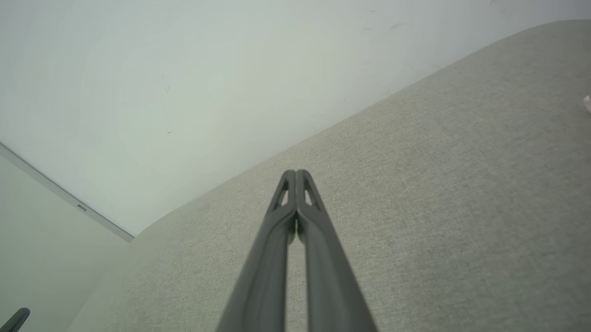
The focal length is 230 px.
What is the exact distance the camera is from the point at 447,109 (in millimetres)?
275

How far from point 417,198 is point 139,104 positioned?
2.379ft

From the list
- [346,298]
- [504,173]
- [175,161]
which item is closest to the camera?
[346,298]

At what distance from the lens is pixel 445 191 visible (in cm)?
19.6

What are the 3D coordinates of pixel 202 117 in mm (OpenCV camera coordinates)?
(-259, -129, 637)

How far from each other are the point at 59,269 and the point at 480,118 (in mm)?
1239

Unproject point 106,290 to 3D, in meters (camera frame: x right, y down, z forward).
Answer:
(-0.397, 0.271, 0.461)

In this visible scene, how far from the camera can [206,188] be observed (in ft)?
2.571

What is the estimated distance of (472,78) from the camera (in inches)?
11.67

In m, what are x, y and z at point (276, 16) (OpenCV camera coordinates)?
(-0.037, -0.319, 0.486)

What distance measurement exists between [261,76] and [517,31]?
57.4cm

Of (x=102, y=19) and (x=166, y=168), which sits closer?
(x=102, y=19)

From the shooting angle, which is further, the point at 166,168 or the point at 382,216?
the point at 166,168

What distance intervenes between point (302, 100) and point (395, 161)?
14.76 inches

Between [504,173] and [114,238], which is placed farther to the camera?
[114,238]

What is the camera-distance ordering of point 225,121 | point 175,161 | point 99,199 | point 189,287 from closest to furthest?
point 189,287 → point 225,121 → point 175,161 → point 99,199

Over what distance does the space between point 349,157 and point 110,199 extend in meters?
0.998

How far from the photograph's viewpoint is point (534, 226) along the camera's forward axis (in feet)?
0.469

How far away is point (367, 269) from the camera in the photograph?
18.5cm

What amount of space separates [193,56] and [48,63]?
1.432 feet

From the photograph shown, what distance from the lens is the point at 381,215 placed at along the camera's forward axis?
0.213 m

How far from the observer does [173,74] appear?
0.575 meters

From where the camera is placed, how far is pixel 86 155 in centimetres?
75.9
